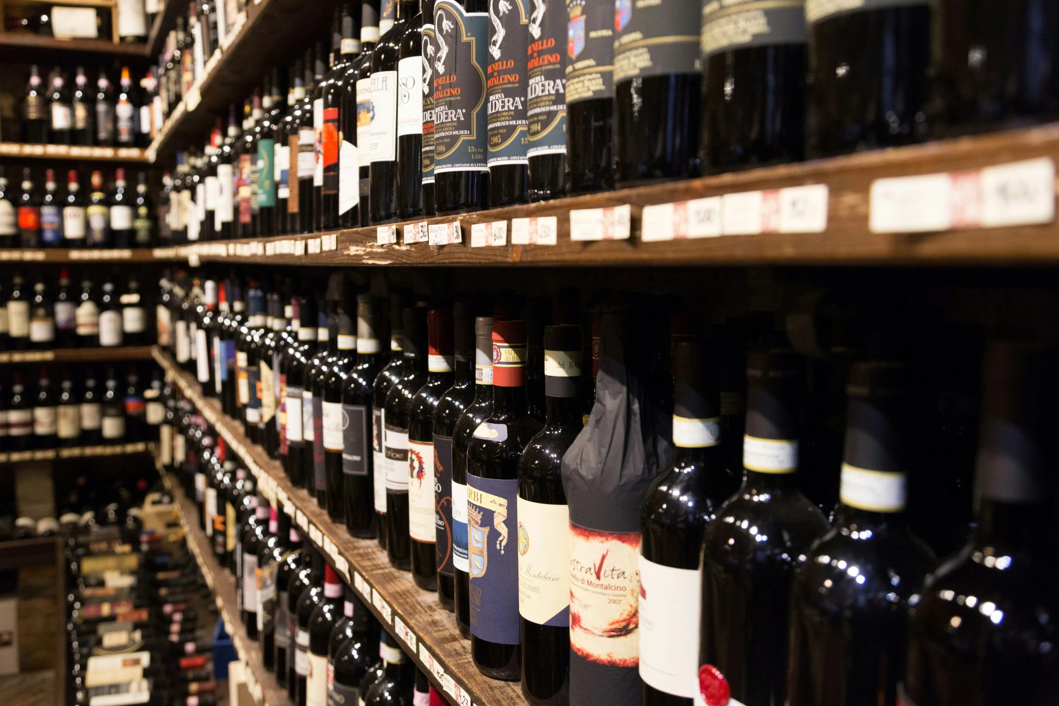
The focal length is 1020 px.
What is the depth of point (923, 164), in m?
0.493
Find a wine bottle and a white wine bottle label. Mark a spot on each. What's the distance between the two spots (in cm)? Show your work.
Wine bottle: pixel (499, 505), depth ≈ 91.5 cm
White wine bottle label: pixel (669, 628), depth ≈ 71.1 cm
Difference across the image ≈ 13.6 cm
Depth difference = 91.5 − 71.1 = 20.4 cm
Total distance = √(difference across the image² + depth difference²) = √(13.6² + 20.4²) = 24.5 cm
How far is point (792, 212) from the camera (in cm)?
54.2
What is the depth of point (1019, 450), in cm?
54.8
